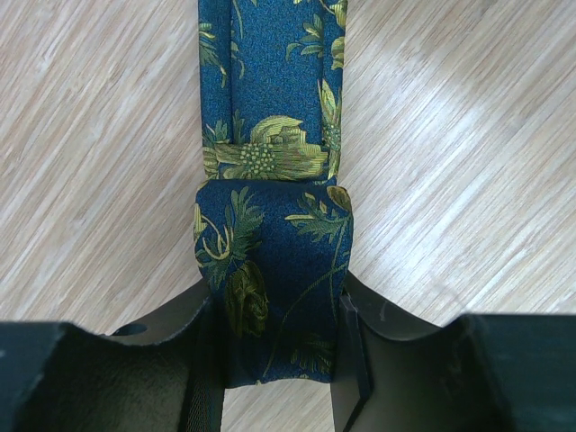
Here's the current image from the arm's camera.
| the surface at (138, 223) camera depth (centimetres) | 15.5 |
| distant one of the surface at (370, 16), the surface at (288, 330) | surface at (370, 16) |
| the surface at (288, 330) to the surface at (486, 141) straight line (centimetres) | 10.8 |
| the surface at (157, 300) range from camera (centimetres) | 16.0 |
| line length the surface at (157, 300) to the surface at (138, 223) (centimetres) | 3.6 |
